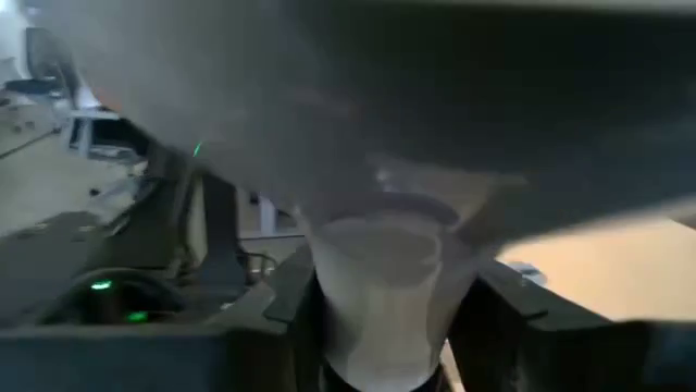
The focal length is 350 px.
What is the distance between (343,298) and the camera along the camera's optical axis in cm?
7.4

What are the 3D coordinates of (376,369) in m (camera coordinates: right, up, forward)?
(0.007, -0.040, 0.082)

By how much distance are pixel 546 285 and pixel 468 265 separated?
72.2cm

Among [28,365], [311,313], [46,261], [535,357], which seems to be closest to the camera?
[28,365]

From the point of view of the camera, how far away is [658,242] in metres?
0.869

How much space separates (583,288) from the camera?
0.677 metres

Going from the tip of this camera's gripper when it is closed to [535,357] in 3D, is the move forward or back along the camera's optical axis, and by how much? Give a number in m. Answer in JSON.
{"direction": "back", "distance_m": 0.052}

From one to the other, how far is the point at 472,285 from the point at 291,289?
3.9 cm

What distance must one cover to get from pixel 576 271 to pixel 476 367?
2.611 feet

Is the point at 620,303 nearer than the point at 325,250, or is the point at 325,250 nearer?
the point at 325,250

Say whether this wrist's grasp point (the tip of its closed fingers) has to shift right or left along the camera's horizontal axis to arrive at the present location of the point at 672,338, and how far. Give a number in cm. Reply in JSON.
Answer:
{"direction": "right", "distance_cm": 2.2}

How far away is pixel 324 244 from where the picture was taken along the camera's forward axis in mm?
69

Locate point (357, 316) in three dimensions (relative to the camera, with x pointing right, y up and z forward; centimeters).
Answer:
(0.2, -2.5, 7.5)

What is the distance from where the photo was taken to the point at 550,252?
31.09 inches

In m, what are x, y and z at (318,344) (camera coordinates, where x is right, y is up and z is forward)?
(-0.007, -0.036, 0.087)

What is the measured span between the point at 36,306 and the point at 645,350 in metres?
0.207

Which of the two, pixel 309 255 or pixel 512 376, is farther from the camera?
pixel 309 255

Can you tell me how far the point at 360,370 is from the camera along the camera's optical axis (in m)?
0.083

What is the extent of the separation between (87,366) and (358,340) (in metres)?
0.053

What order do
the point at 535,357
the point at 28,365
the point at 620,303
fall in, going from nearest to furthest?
the point at 28,365 < the point at 535,357 < the point at 620,303

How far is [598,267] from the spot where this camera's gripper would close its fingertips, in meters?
0.836

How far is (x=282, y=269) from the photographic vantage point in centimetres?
8.2

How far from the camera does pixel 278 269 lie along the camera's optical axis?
8.2 centimetres

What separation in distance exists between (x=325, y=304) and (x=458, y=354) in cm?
3.7

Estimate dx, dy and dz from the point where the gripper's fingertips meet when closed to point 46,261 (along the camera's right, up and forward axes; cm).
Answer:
(-15.4, -1.2, 5.8)

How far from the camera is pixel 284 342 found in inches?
2.36
